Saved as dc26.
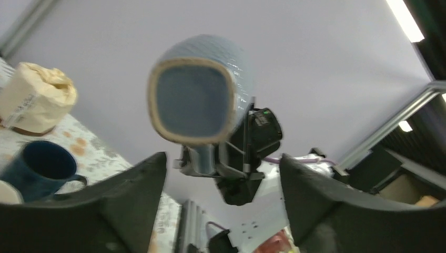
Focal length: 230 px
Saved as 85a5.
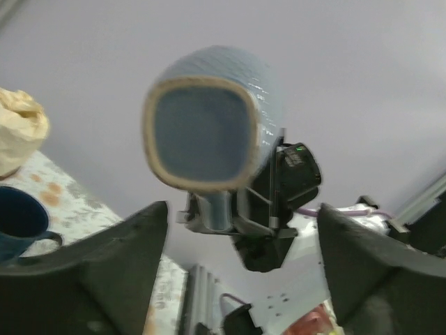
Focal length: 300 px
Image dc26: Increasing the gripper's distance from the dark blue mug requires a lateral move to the right.
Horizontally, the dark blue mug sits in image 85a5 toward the left.
